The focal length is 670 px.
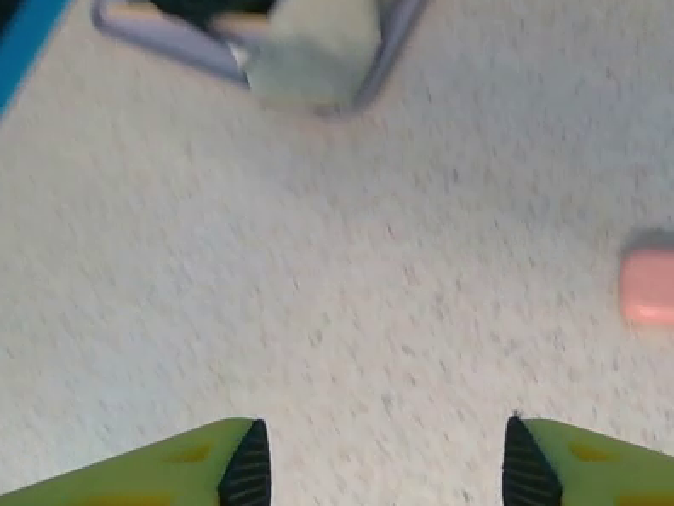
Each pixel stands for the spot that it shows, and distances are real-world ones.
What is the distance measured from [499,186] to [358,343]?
0.454ft

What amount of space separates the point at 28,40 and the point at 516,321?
1.800 feet

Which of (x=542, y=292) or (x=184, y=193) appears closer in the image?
(x=542, y=292)

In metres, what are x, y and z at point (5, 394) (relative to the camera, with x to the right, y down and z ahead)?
(-0.259, 0.110, 0.545)

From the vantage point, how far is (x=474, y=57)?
461mm

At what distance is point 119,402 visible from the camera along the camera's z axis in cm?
50.2

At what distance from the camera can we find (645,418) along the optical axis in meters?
0.366

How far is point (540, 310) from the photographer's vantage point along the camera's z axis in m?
0.403

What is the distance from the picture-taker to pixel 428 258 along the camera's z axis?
0.439 m

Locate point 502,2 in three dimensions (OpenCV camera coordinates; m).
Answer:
(0.120, -0.181, 0.463)

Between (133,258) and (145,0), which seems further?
(145,0)

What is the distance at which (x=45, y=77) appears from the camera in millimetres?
626

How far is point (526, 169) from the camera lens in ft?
1.400

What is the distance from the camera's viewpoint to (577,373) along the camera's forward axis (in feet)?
1.265

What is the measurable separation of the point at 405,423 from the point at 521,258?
125 millimetres

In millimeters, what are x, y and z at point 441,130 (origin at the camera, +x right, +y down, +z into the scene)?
(73, -86, 457)

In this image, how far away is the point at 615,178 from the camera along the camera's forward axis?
1.324ft

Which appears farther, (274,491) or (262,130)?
(262,130)

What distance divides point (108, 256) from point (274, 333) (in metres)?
0.166

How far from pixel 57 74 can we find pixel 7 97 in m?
0.064

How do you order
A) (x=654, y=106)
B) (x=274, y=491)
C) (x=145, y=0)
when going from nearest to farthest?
(x=654, y=106)
(x=274, y=491)
(x=145, y=0)

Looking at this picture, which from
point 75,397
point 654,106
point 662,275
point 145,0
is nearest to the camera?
point 662,275

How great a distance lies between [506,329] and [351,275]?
0.110 m
